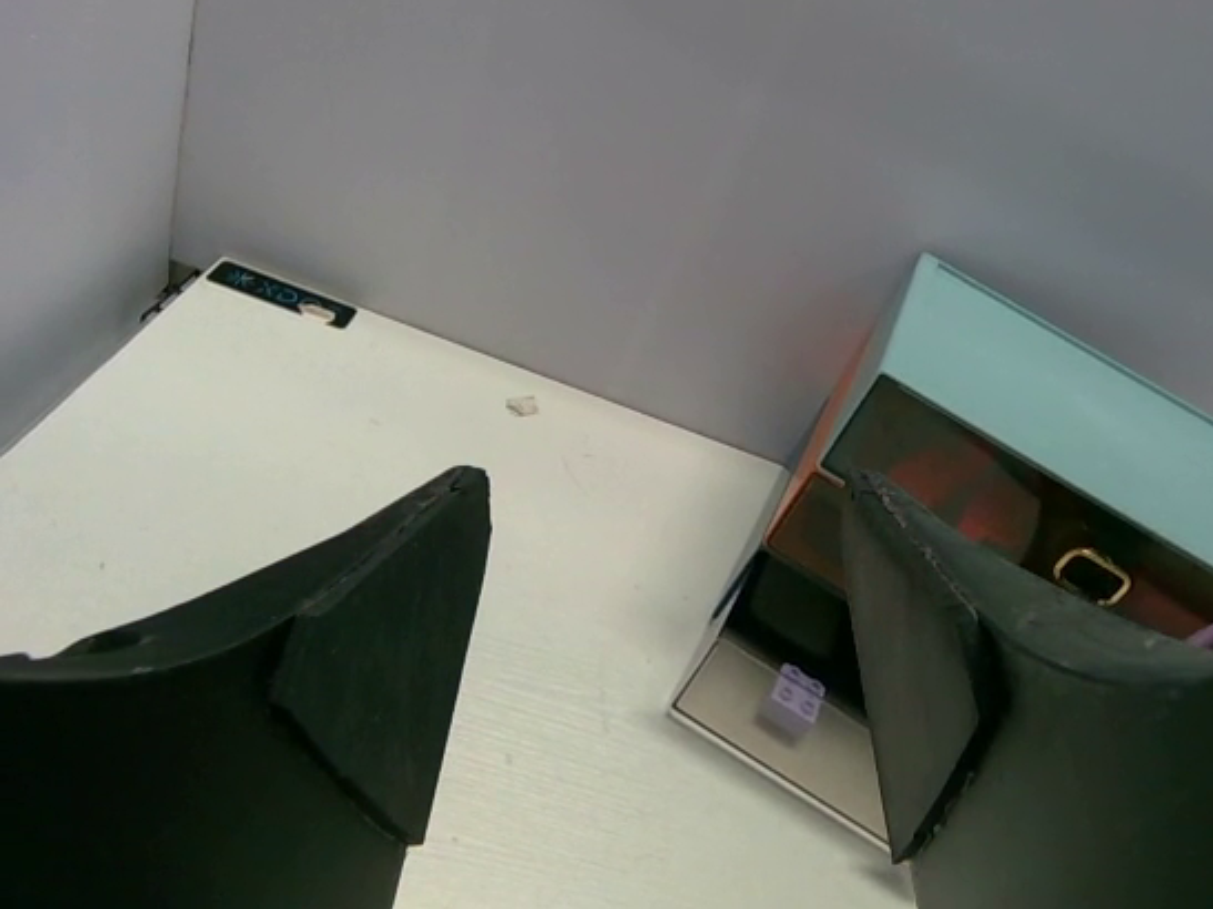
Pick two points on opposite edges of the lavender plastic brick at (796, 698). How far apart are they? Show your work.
True span: about 4.0 cm
Endpoints: (779, 731), (808, 676)
Apparent span = sqrt((808 - 779)^2 + (731 - 676)^2) = 62 px
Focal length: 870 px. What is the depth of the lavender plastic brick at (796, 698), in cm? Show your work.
Distance from the camera = focal length * true span / apparent span = 870 * 4.0 / 62 = 56.1 cm
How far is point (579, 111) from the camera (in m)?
0.630
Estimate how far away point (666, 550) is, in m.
0.652
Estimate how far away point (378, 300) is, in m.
0.723
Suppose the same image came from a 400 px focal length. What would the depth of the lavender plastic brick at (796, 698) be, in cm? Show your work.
Distance from the camera = focal length * true span / apparent span = 400 * 4.0 / 62 = 25.8 cm
